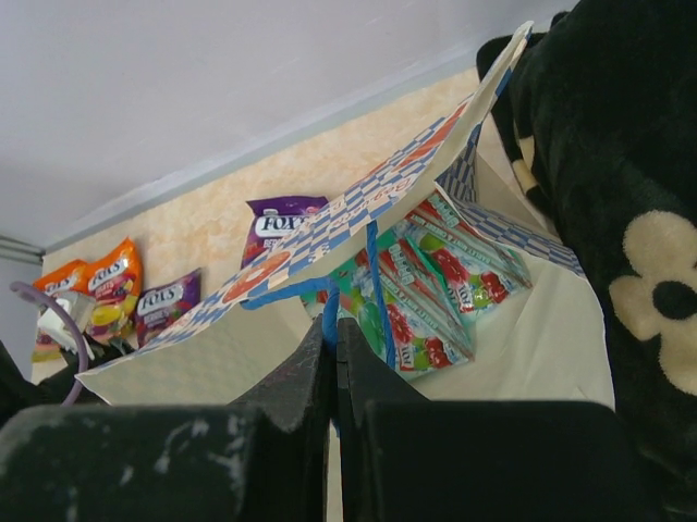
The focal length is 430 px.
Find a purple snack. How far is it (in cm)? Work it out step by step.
Pixel: (163, 303)
Opposite edges: (136, 324), (201, 274)
Span in pixels = sqrt((201 - 136)^2 + (324 - 274)^2) = 82 px
Actual span: about 12.6 cm
Depth = focal length * actual span / span in pixels = 430 * 12.6 / 82 = 66.1 cm
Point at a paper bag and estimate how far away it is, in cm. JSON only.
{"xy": [540, 347], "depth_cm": 38.3}
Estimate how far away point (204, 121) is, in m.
0.593
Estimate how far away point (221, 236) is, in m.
0.628
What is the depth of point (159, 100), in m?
0.548
